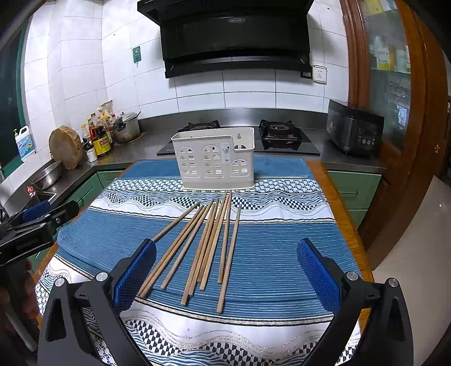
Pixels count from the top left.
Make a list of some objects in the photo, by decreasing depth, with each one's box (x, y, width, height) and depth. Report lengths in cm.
metal cooking pot: [113, 111, 28, 32]; 99.2 cm
sauce bottle: [92, 126, 19, 31]; 87.6 cm
black gas stove: [157, 120, 163, 35]; 81.2 cm
white wall socket: [313, 65, 14, 19]; 77.9 cm
black microwave oven: [326, 99, 58, 58]; 56.4 cm
white plastic basket: [171, 127, 84, 63]; 39.7 cm
wooden chopstick: [197, 192, 30, 91]; 34.2 cm
wooden chopstick: [200, 193, 29, 98]; 34.0 cm
wooden chopstick: [189, 200, 29, 96]; 31.0 cm
wooden chopstick: [197, 199, 22, 84]; 26.9 cm
wooden chopstick: [217, 191, 15, 93]; 26.6 cm
wooden chopstick: [181, 199, 34, 106]; 24.5 cm
wooden chopstick: [138, 206, 65, 90]; 23.9 cm
wooden chopstick: [161, 206, 48, 83]; 23.2 cm
wooden chopstick: [216, 204, 25, 109]; 20.7 cm
blue striped tablecloth: [36, 157, 323, 209]; 19.1 cm

